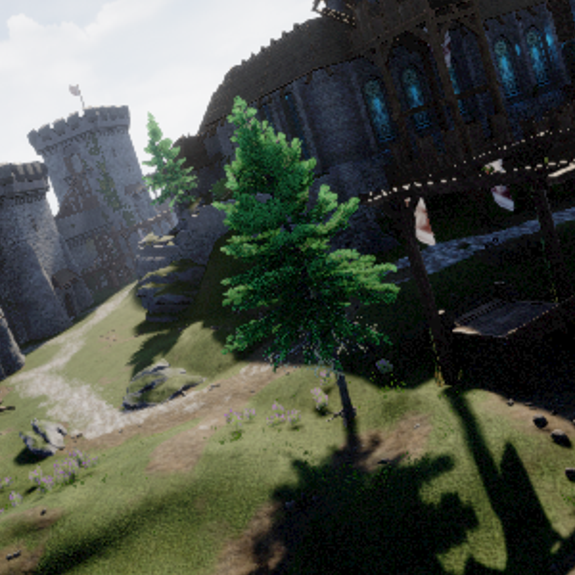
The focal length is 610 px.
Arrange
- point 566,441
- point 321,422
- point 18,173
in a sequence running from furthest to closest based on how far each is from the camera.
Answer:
point 18,173 > point 321,422 > point 566,441

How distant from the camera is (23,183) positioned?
58192 mm

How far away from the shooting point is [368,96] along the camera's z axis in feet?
126

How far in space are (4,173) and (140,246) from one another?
16.9 metres

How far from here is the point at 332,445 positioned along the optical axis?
2058 cm

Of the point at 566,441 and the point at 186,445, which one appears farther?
the point at 186,445

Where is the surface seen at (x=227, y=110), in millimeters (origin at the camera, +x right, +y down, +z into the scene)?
(-4821, -13599, 46017)

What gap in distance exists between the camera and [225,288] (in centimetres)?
4093

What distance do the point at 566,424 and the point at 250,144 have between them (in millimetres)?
11534

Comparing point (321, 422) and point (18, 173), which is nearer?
point (321, 422)

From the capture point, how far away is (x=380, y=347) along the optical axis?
25.6 meters

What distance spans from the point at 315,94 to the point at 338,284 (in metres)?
21.9

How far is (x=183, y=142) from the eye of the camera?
58.7 metres

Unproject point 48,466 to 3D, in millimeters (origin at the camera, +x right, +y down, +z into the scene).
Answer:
(-10593, 7882, 25996)

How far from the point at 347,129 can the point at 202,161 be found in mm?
23840

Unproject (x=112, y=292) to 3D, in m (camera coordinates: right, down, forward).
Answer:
(-20.96, 0.49, 70.03)

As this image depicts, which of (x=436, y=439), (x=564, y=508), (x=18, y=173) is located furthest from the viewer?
(x=18, y=173)

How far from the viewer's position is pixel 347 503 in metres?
17.1

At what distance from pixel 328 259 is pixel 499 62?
3094 cm

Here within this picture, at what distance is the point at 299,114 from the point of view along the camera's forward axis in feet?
128

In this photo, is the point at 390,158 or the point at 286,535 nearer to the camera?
the point at 286,535

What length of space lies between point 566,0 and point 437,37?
20.7 m

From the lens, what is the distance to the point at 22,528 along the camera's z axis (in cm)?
1905
